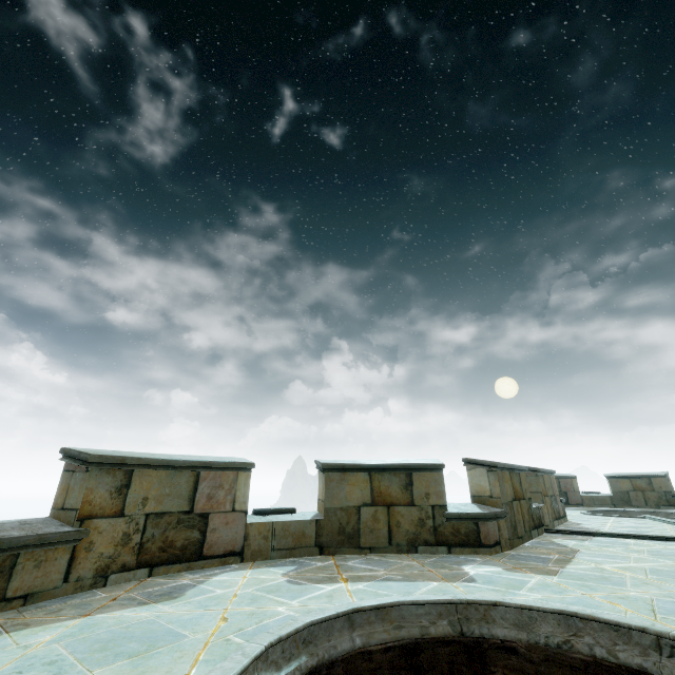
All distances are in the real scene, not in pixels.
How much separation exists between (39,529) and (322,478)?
397cm

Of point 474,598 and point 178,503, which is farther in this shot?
point 178,503

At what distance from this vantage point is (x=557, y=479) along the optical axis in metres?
17.0

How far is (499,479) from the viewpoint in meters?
6.50

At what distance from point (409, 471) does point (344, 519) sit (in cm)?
143

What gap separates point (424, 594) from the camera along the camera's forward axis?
361 cm

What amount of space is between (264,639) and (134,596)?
210cm

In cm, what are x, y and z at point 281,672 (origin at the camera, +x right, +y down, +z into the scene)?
(-39, 233, 235)

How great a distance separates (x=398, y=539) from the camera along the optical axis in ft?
19.0

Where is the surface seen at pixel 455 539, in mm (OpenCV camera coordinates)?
(1990, 3418, 5711)

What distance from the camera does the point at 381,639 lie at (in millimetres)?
2947

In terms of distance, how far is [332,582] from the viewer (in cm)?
406

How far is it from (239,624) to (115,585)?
7.19 ft

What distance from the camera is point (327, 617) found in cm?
286

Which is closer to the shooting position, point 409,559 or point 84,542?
point 84,542

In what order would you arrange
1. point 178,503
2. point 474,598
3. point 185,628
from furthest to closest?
point 178,503, point 474,598, point 185,628

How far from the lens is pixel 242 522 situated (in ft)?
17.4

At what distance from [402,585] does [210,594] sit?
7.04 feet

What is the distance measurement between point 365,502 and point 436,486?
1.30 m

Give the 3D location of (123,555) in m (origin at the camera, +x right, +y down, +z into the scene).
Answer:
(-2.63, 2.68, 4.16)

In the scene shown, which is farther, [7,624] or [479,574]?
[479,574]

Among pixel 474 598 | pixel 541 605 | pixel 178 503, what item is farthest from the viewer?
pixel 178 503

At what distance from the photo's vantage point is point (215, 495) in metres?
5.16
